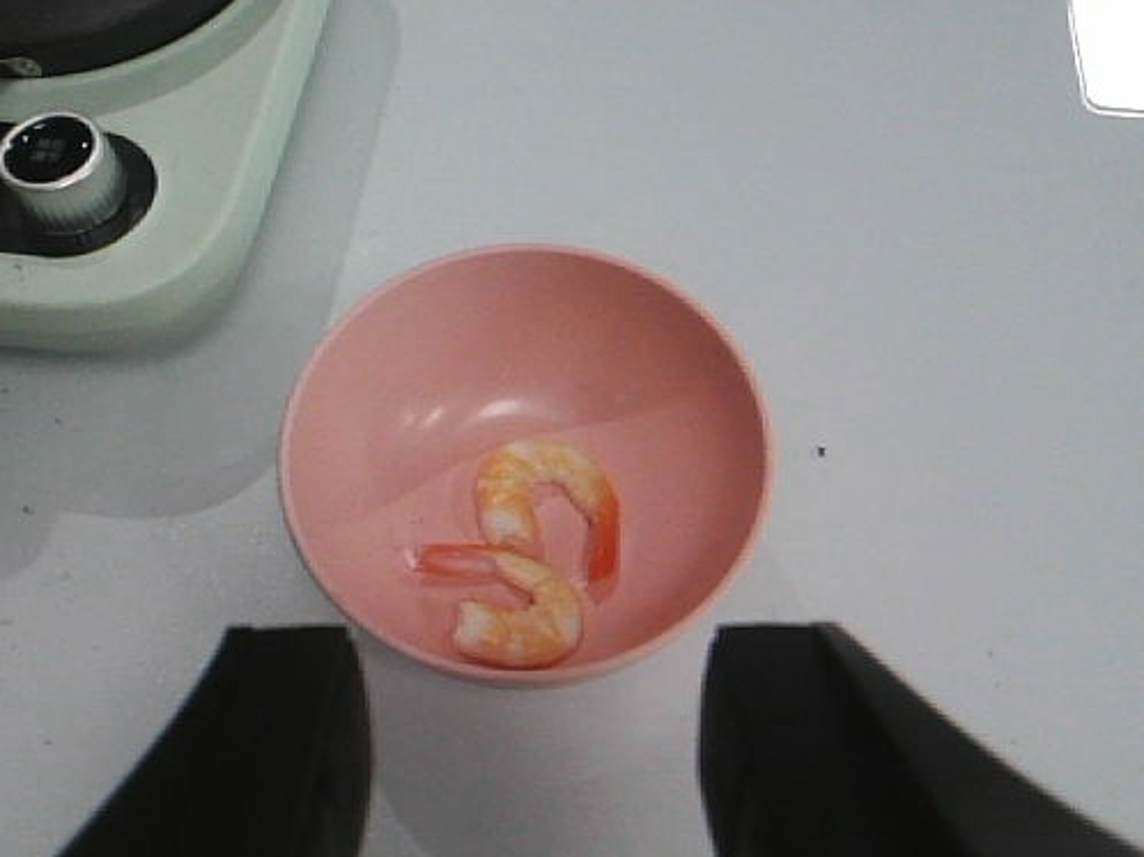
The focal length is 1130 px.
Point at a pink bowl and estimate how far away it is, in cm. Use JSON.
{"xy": [506, 341], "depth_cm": 35.5}
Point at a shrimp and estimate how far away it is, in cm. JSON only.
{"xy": [501, 637], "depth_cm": 31.5}
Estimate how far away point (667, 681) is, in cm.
33.3
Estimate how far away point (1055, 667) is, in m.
0.333
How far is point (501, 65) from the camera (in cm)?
46.5
